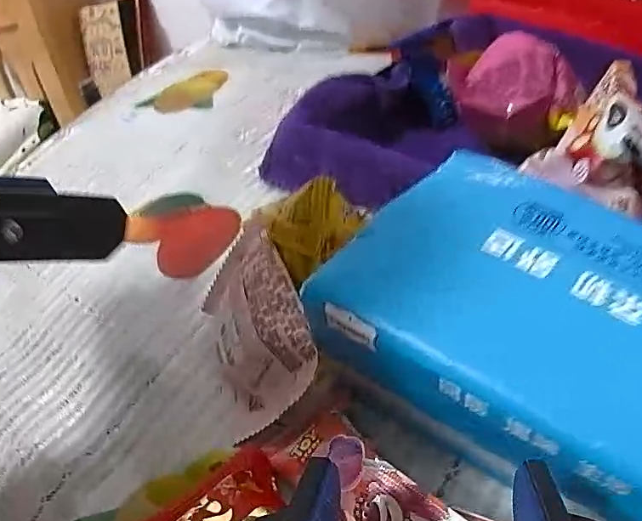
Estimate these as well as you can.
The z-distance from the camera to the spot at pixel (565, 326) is 0.120 m.
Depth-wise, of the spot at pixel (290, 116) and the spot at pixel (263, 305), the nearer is the spot at pixel (263, 305).
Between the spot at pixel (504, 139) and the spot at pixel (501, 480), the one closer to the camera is the spot at pixel (501, 480).
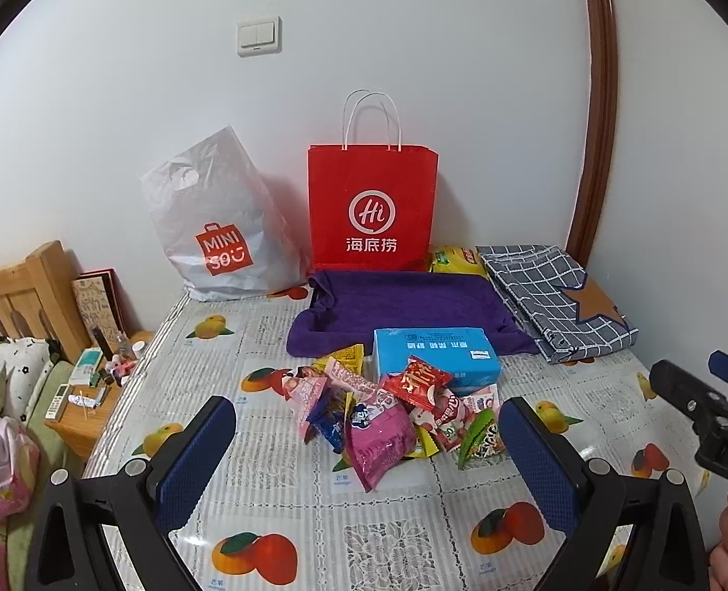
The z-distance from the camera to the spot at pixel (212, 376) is 0.405 m.
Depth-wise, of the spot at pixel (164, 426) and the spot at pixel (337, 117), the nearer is the spot at pixel (164, 426).
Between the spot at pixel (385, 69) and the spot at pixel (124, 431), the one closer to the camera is the spot at pixel (124, 431).
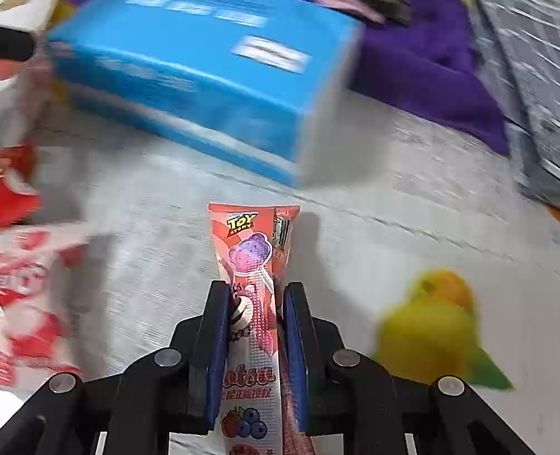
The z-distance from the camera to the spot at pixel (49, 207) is 0.148 m.
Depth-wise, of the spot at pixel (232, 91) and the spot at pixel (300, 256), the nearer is the spot at pixel (232, 91).
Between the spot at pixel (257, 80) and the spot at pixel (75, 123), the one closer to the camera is the spot at pixel (257, 80).
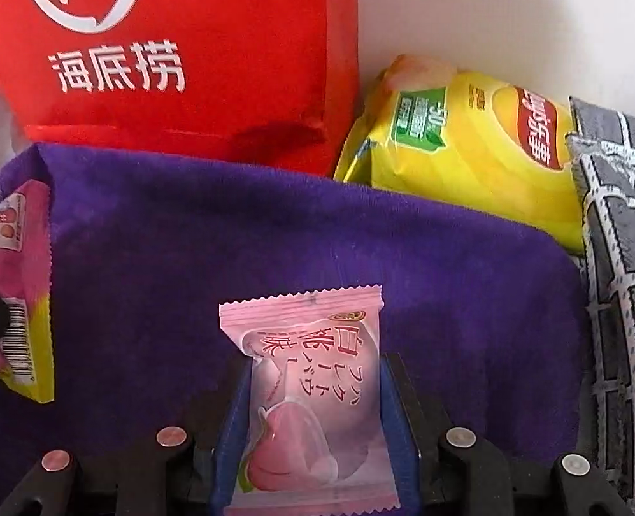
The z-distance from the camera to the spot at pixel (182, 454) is 0.068 m.
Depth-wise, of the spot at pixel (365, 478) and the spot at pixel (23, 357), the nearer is the spot at pixel (365, 478).
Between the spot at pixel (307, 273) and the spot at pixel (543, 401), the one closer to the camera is the spot at pixel (543, 401).
